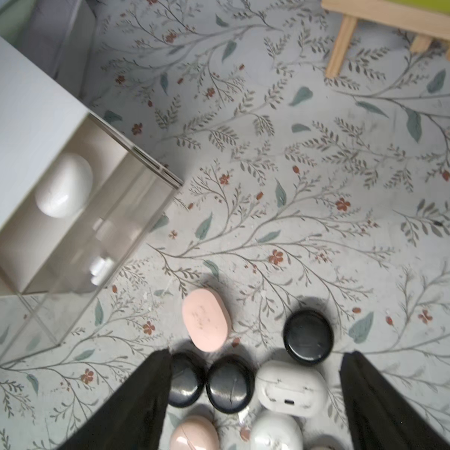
How far should I advance the hand so its fingertips are level with the pink case at (205, 316)? In centimeters, please. Use a full sentence. Answer: Only counting the approach direction, the pink case at (205, 316) is forward of the fingertip plane by 12.4 cm.
How far is the pink case at (205, 316) displaced sideways from the gripper fingers? In centimeters, please. Use a full sentence. Answer: In the left-right direction, the pink case at (205, 316) is displaced from the claw by 5.4 cm left.
